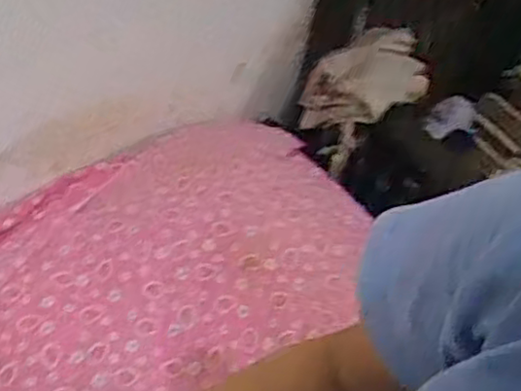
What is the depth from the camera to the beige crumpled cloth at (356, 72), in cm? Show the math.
Edge pixels: (299, 126), (424, 63)
Actual size across the line of sight ≈ 24.2 cm
Size in pixels = √((424 − 299)² + (126 − 63)²) = 140 px
Focal length ≈ 700 px
Distance = focal length × actual size ÷ size in pixels = 700 × 24.2 ÷ 140 = 121.0 cm
